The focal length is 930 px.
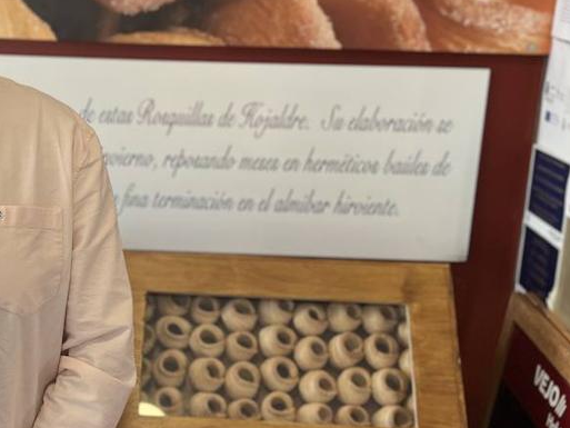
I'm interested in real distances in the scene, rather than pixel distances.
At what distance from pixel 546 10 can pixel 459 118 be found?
29 cm

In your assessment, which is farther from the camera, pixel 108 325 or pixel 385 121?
pixel 385 121

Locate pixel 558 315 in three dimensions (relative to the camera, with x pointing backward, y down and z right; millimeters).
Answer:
(-2082, 215, 574)

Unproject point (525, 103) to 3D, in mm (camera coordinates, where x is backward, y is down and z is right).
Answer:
(-2191, -248, 533)

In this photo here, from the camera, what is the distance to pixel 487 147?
221cm

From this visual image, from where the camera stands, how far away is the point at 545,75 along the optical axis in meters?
2.18

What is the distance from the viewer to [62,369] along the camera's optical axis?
134cm

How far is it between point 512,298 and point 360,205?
15.0 inches

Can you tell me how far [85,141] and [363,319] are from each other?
2.87 ft

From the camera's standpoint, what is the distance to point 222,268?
1952 mm

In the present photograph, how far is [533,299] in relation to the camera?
200 centimetres

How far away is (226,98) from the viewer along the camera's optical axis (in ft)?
6.79

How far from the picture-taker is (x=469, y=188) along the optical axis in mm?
2181

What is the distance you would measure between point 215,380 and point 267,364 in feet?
0.38

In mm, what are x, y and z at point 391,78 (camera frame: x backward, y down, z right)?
(-2103, -300, 230)

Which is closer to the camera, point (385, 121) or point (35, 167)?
point (35, 167)

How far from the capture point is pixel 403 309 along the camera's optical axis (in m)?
2.01

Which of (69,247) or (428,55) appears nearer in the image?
(69,247)

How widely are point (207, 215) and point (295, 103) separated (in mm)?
321

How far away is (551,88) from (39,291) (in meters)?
1.33

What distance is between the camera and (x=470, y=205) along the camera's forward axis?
7.20 feet
